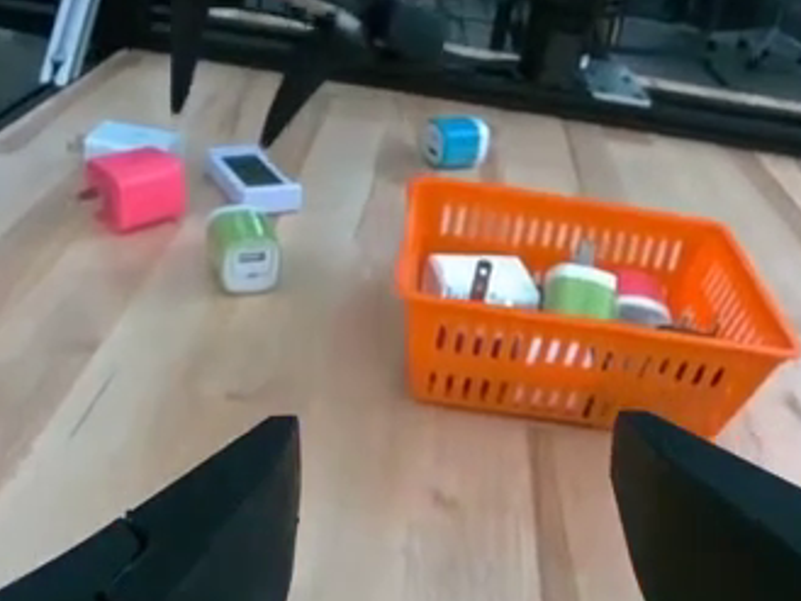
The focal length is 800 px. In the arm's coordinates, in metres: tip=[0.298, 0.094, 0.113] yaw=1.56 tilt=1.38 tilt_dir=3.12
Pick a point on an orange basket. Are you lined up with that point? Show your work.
Orange basket: at (585, 329)
Spot straight below the gripper: below the image
Gap right in the image ≈ 0.064 m
Gap up in the image ≈ 0.165 m
Image right, in the arm's axes = (cos(yaw), sin(yaw)) = (cos(1.56), sin(1.56)) = (0.011, 1.000)
Image up, in the arm's axes = (-sin(yaw), cos(yaw)) = (-1.000, 0.011)
Move = gap right · image right + gap up · image up = 0.064 · (0.011, 1.000) + 0.165 · (-1.000, 0.011) = (-0.164, 0.066) m
Goal = tip + move = (0.298, 0.094) + (-0.164, 0.066) = (0.134, 0.160) m
Distance to move = √((-0.164)² + 0.066²) = 0.177 m
Lined up (within 0.02 m)? 0.177 ≥ 0.02, so no
